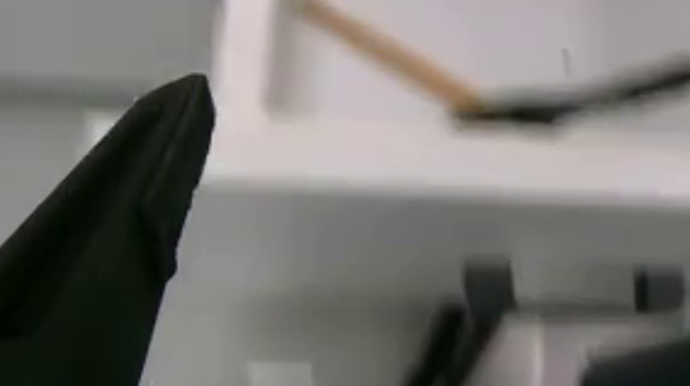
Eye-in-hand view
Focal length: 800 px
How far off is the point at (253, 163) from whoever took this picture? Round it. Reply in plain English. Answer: The point at (253, 163) lies at roughly 29cm from the camera.
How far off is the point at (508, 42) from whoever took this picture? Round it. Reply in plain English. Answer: The point at (508, 42) lies at roughly 48cm from the camera.
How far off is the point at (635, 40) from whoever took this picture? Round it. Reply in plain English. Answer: The point at (635, 40) lies at roughly 49cm from the camera.
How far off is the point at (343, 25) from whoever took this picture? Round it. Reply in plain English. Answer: The point at (343, 25) lies at roughly 46cm from the camera.
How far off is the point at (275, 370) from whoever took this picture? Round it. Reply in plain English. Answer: The point at (275, 370) lies at roughly 74cm from the camera.
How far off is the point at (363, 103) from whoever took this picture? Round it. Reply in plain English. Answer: The point at (363, 103) lies at roughly 45cm from the camera.
